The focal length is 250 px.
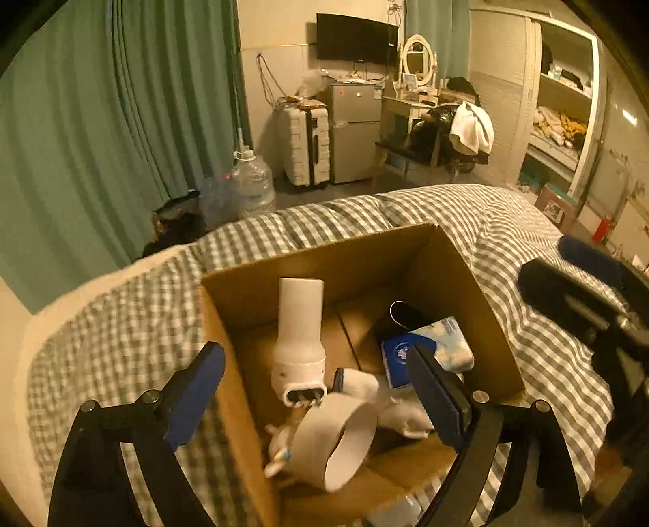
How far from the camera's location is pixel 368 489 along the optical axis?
0.436 ft

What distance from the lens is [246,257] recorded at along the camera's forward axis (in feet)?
1.09

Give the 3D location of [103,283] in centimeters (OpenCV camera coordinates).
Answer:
(-49.4, 1.5, 42.8)

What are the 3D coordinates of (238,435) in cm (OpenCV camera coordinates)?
(-4.7, 9.8, 12.8)

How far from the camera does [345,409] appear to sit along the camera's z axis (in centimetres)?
15.7

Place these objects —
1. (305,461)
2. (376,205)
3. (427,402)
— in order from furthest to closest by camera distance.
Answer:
1. (376,205)
2. (305,461)
3. (427,402)

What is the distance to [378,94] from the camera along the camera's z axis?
4.754 ft

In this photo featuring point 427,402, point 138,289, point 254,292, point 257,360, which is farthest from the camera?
point 138,289

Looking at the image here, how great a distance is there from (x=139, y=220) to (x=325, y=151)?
1381mm

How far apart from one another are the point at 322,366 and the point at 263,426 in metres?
0.09

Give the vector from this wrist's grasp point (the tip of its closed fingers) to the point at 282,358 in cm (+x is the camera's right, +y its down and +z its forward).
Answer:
(-2.4, 2.7, 5.2)

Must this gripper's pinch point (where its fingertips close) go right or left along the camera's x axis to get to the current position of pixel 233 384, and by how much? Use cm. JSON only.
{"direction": "left", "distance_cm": 6.4}

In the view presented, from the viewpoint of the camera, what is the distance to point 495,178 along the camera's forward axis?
6.554ft

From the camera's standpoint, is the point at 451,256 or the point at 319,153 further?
the point at 319,153

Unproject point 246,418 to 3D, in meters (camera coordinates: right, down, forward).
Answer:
(-0.055, 0.114, 0.174)

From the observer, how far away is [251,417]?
7.79 inches

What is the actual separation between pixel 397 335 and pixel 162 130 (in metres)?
2.12

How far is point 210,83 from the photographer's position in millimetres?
1348

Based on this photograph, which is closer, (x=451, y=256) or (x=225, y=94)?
(x=451, y=256)

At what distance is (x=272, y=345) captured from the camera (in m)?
0.25

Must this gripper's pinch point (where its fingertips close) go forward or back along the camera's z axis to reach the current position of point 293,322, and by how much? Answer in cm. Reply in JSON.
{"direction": "forward", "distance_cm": 5.5}

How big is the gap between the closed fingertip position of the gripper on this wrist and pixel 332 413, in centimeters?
6.5

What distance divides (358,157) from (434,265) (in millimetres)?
1804

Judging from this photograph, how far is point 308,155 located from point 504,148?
2031 millimetres

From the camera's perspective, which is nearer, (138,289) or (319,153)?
(138,289)

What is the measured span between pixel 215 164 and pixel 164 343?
77.82 inches

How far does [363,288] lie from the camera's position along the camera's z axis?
0.912ft
